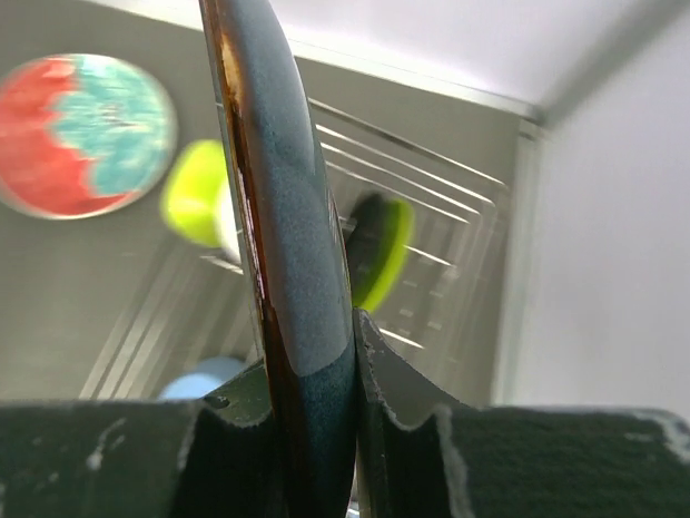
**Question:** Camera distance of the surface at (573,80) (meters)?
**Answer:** 0.588 m.

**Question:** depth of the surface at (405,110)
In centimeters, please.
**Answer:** 61.1 cm.

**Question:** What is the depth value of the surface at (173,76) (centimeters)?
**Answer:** 58.2 cm.

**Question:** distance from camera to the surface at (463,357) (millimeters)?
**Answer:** 537 mm.

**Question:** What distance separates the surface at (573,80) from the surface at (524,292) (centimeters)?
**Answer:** 29.6 cm.

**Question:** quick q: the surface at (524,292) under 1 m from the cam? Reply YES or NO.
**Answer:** YES.

